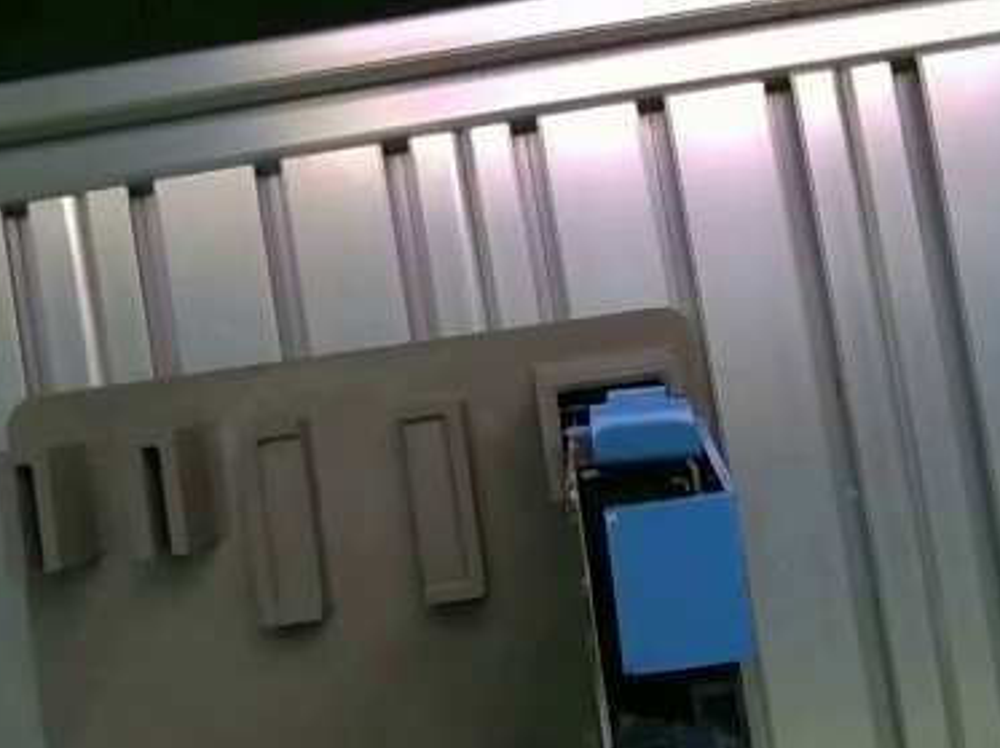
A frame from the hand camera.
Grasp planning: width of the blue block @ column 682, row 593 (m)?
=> 0.020 meters.
